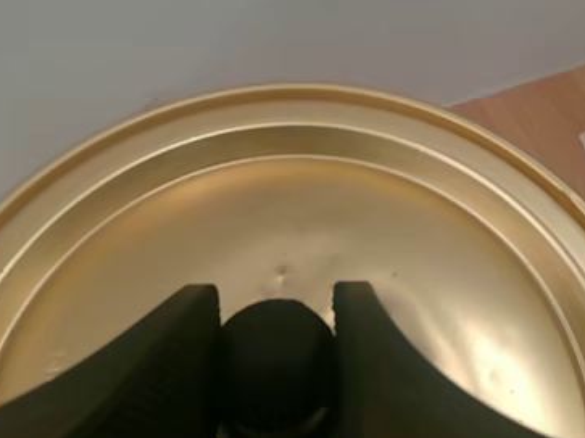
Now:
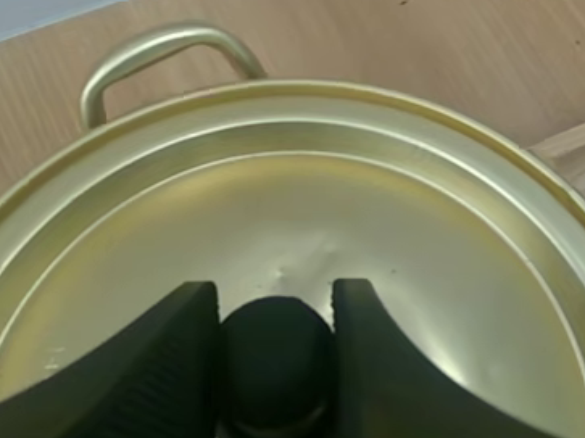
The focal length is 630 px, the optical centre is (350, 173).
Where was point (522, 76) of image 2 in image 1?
hidden
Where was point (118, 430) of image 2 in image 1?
on the gripper
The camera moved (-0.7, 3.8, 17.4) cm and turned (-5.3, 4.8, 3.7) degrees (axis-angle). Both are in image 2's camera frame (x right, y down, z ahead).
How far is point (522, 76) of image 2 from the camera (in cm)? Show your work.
Same point in image 1: hidden, so can't triangulate
Depth by eye ≈ 27.7 cm
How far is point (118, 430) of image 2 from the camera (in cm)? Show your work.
Same point in image 1: it moves with the camera, so can't triangulate
Depth by eye ≈ 7.9 cm
